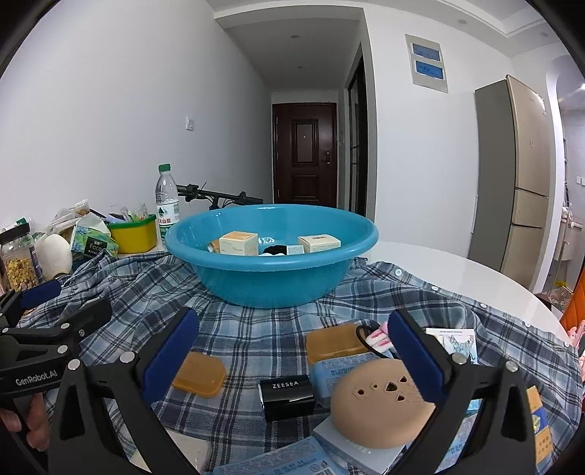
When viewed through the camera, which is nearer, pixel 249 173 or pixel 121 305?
pixel 121 305

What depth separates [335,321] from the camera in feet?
0.790

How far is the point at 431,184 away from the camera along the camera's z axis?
1.414 m

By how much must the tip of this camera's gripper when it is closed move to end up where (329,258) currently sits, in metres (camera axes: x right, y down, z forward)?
(0.038, -0.023, 0.098)

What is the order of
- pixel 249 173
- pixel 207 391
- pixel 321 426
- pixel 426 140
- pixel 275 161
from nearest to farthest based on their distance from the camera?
pixel 321 426, pixel 207 391, pixel 426 140, pixel 249 173, pixel 275 161

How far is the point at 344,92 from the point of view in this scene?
2.757 meters

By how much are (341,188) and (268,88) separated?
2.332 m

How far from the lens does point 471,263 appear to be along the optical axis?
421 mm

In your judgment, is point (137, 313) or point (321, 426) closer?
point (321, 426)

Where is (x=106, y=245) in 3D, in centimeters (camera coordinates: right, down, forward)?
(-45.0, 0.3, 41.5)

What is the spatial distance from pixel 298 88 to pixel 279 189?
2.048 meters

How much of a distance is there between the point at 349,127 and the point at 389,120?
179.6 cm

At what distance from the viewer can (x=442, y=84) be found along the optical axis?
1.107 metres

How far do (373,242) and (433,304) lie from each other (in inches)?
4.36

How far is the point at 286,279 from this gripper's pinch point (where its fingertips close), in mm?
121

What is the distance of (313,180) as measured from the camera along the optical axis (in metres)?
4.158

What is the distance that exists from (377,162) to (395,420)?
1596 millimetres

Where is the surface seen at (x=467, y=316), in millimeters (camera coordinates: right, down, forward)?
(201, 82, 188)

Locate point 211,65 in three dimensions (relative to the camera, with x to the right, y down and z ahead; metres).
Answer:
(-0.651, -1.477, 1.328)

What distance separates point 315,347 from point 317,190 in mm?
4199

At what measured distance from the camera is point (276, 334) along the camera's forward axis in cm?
24.1

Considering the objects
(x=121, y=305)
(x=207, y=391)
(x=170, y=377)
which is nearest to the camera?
(x=170, y=377)

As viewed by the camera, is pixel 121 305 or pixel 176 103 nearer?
pixel 121 305

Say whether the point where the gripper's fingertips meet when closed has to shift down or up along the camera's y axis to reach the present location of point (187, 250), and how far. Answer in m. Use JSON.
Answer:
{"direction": "up", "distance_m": 0.029}

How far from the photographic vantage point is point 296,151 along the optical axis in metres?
4.020

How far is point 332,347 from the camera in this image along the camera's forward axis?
0.646 ft

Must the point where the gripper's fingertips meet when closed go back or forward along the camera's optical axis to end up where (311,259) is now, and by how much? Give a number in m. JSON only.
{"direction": "forward", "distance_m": 0.091}
